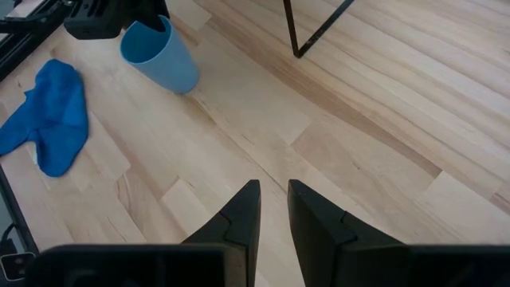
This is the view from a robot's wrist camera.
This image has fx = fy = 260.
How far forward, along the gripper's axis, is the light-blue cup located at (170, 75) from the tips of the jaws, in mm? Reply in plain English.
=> Around 280 mm to go.
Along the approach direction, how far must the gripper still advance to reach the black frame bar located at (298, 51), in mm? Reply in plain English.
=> Estimated 313 mm.
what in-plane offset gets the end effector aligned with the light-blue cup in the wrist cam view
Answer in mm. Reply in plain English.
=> Adjust 128 mm left and 20 mm up.
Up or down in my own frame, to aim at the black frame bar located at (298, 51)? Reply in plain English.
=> Up, toward the black frame bar located at (298, 51).
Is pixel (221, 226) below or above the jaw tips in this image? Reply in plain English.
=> In the image, pixel (221, 226) is below the jaw tips.
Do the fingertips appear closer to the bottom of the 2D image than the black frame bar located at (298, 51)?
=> Yes.
